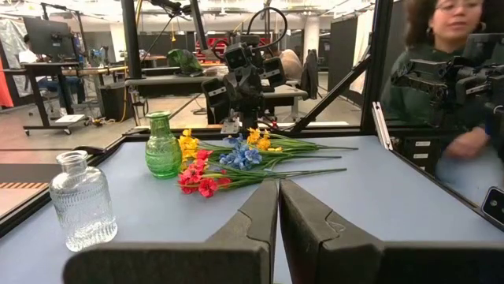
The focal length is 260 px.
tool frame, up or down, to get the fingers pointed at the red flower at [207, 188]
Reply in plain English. In gripper coordinates, pointing straight at the red flower at [207, 188] requires the gripper to move down.
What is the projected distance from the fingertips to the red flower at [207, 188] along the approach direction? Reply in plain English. For the fingertips to be even with the red flower at [207, 188], the arm must advance 30.7 centimetres.
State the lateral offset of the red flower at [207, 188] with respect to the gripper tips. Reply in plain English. The arm's lateral step to align the jaws with the red flower at [207, 188] is 9.5 centimetres left.
